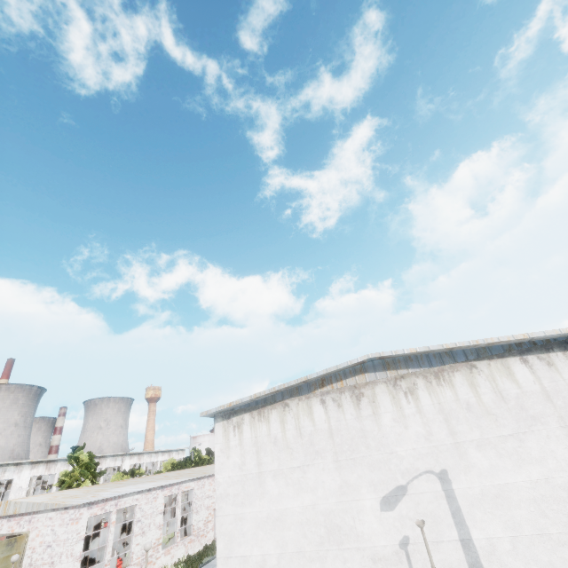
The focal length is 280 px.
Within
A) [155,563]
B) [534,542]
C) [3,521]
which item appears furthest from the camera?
[155,563]

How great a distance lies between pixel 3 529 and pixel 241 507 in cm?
1688

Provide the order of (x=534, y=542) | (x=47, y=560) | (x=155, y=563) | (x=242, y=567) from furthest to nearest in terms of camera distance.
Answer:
(x=155, y=563) → (x=47, y=560) → (x=242, y=567) → (x=534, y=542)

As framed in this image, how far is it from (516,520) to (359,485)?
4.91m

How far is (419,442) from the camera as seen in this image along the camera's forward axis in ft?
35.7

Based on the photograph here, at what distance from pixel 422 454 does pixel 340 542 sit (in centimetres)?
439

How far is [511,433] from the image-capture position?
33.0 ft

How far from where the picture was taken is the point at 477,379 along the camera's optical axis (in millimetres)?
11070

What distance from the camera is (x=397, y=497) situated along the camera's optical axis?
10406mm

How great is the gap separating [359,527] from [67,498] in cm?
1849

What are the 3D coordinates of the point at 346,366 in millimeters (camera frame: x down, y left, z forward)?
(3682, -2776, 12602)

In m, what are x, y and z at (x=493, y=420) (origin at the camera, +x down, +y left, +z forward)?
(4.98, -7.67, 10.38)

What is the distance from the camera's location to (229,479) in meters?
12.7

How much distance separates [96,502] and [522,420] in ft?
73.7

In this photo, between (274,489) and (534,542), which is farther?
(274,489)

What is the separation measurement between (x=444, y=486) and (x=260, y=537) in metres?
7.36

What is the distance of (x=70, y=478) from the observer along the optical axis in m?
31.3

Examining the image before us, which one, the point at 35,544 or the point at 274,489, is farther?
the point at 35,544

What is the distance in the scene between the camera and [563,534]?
28.4 ft

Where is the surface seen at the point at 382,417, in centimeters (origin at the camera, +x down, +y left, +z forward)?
(548, -406, 1165)

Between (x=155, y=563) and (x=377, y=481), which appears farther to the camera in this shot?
(x=155, y=563)

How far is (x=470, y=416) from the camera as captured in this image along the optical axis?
10656 millimetres

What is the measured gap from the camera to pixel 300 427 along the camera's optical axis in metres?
12.6
